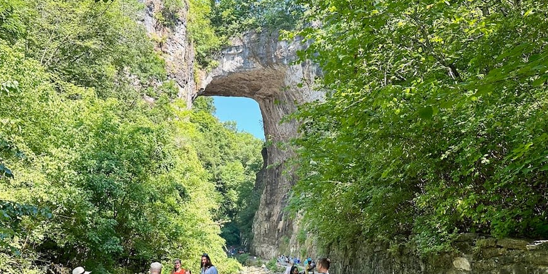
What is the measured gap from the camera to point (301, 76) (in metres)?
40.4

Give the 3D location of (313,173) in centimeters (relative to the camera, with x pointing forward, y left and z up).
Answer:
(1178, -97, -91)

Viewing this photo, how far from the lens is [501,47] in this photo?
5327 mm

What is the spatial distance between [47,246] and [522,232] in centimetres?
1389

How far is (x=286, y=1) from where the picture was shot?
38.6 meters

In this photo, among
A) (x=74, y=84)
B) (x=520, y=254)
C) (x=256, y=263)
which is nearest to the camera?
(x=520, y=254)

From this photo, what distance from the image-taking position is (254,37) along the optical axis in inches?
1571

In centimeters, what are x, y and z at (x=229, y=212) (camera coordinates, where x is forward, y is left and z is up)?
(5701, 532, -901)

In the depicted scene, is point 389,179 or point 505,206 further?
point 389,179

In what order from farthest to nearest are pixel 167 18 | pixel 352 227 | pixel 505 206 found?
pixel 167 18 > pixel 352 227 > pixel 505 206

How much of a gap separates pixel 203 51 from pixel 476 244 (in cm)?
3659

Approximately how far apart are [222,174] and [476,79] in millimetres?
49951

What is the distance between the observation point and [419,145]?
582 cm

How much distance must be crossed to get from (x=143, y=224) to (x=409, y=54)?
1124cm

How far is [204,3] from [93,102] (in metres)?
25.8

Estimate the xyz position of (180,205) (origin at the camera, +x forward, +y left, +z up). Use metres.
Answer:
(18.21, 3.59, -2.63)

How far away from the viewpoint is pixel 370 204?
25.8ft

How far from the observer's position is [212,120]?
43.0 metres

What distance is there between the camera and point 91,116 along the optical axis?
15.8 metres

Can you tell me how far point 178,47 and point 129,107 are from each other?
11900 mm

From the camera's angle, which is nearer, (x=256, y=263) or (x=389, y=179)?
(x=389, y=179)

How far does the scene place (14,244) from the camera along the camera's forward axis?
10.8 metres

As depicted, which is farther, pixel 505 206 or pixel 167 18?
pixel 167 18
